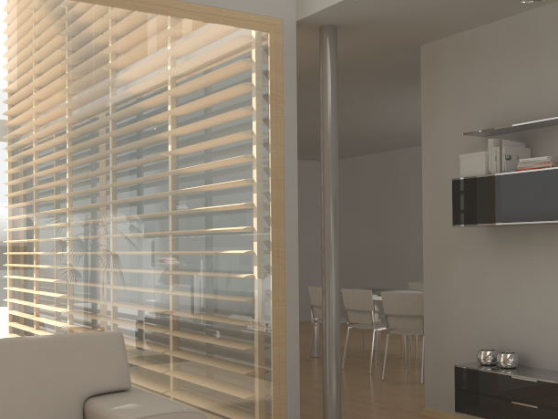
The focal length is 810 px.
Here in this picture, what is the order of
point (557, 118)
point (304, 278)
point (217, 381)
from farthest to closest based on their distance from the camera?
point (304, 278), point (217, 381), point (557, 118)

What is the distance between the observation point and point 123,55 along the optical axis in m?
4.74

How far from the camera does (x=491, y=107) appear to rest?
5.27 meters

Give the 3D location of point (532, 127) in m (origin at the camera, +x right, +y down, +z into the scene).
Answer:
(1.56, -0.51, 4.88)

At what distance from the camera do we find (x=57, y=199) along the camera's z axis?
4.51 meters

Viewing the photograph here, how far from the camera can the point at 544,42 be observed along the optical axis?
489 centimetres

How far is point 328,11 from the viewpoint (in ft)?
16.7

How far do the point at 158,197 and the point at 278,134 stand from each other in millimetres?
915

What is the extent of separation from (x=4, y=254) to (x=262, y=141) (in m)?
1.68

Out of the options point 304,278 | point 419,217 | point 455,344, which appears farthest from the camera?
point 304,278

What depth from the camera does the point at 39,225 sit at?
446 centimetres

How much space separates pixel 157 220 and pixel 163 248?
17cm

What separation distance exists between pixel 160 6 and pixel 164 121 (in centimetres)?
67

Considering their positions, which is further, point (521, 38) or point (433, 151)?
point (433, 151)

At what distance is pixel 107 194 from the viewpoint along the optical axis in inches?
183

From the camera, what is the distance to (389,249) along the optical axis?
12.3m

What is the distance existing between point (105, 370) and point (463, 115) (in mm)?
3059

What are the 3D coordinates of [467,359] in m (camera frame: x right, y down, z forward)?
(1.29, 1.02, 5.42)

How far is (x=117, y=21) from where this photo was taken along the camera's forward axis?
4.73 meters

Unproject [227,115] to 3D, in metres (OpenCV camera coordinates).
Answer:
(-0.31, -0.58, 5.05)

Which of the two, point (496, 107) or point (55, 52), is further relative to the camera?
point (496, 107)

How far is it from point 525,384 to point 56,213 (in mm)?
2811
